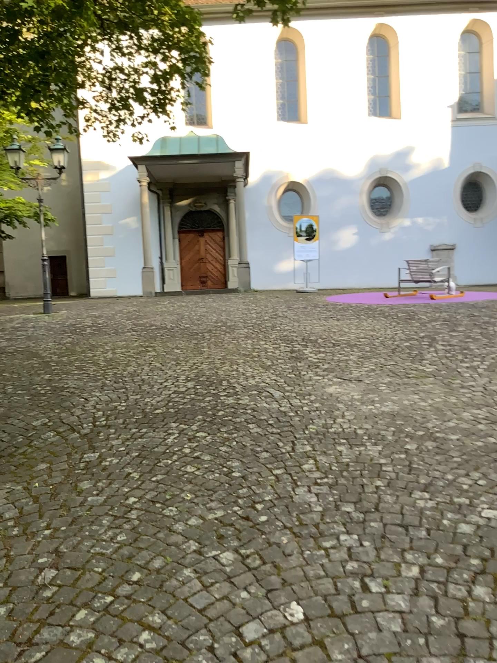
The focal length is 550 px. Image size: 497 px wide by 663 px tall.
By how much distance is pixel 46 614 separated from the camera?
1.93 m

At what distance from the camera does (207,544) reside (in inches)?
91.8

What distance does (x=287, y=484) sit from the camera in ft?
9.53

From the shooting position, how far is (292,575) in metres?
2.06

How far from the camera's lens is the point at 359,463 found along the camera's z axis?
10.3 ft

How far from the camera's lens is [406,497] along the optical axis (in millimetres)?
2664

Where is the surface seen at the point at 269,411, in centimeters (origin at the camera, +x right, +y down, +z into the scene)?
(17, 69, 431)

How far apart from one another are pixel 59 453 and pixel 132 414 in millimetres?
849

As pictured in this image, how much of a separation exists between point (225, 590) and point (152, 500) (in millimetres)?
914

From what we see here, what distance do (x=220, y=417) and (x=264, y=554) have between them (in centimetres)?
203

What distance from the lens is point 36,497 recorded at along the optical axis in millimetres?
2979

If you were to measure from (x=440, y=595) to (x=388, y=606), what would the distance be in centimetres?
20

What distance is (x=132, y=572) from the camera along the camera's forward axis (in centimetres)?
215

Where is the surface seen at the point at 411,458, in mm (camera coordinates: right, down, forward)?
(943, 770, 3154)

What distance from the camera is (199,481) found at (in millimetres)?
2996

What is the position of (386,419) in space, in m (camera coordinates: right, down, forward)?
(0.99, 0.68, 3.93)

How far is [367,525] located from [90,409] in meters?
2.90

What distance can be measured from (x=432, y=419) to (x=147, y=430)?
2.03 metres
